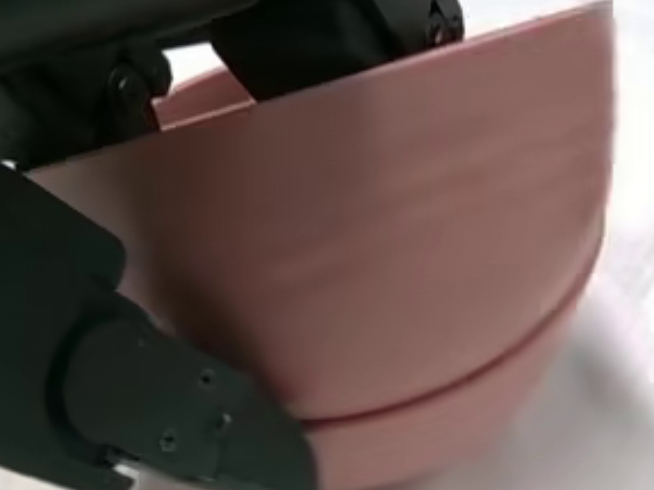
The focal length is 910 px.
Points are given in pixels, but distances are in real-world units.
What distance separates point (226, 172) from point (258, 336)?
3.0 centimetres

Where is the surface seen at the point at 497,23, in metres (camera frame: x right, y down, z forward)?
(0.088, -0.114, 0.460)

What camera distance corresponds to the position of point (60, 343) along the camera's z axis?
101 mm

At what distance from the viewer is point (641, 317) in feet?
0.805

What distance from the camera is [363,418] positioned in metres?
0.153

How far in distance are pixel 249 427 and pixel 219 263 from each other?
0.92 inches

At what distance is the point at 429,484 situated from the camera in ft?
0.670

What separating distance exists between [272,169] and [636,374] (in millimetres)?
142

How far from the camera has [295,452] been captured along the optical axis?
13.8 centimetres

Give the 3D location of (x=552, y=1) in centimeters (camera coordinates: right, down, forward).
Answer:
(12.1, -13.1, 47.7)

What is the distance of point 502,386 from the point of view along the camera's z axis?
0.162 meters

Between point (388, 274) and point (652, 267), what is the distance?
0.505 feet

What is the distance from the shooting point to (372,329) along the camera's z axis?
14.1 cm

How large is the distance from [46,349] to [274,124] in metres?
0.039

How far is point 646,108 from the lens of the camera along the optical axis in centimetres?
35.4

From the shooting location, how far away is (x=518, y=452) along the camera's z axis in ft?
0.685

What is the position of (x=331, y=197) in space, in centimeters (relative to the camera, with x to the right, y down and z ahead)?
(0.1, -0.7, 12.3)
